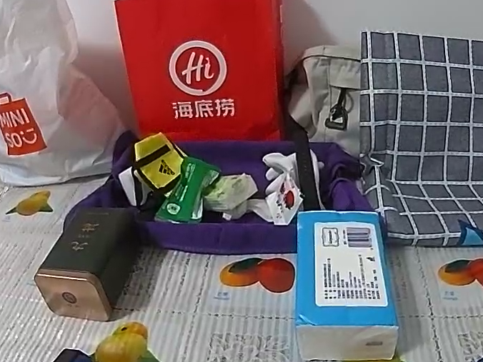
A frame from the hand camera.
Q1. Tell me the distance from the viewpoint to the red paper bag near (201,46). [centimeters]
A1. 57.9 cm

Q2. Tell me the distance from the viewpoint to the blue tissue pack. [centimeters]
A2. 37.9 cm

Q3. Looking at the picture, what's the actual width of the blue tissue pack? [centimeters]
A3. 8.6 cm

